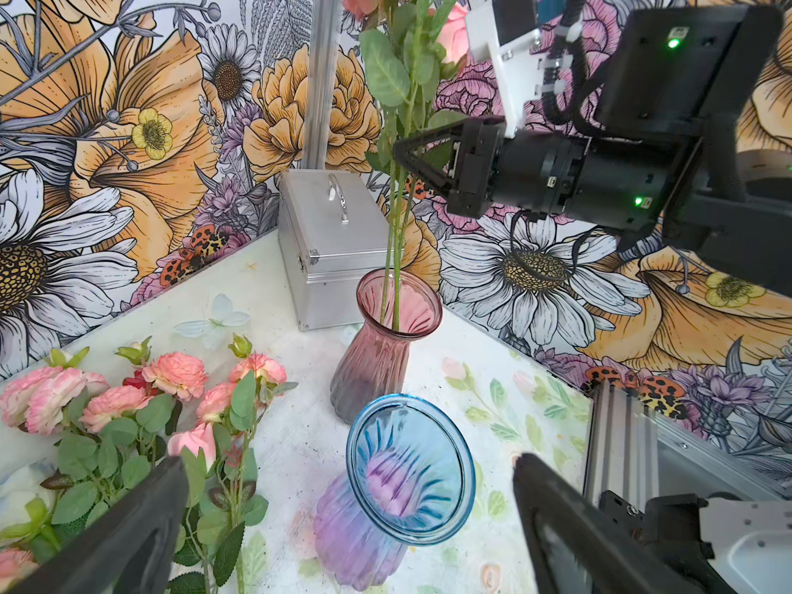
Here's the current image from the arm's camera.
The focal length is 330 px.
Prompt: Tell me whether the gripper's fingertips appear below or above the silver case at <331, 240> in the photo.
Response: Below

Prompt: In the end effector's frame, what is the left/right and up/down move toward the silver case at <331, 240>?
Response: Left 4 cm, then down 8 cm

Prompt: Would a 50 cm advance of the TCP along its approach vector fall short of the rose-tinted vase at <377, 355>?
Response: No

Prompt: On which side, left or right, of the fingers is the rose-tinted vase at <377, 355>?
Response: Right

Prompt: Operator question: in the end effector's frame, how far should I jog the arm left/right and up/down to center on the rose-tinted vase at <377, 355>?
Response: Right 3 cm, then down 16 cm

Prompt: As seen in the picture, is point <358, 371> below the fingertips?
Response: No

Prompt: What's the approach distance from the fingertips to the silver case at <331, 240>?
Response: 43 cm

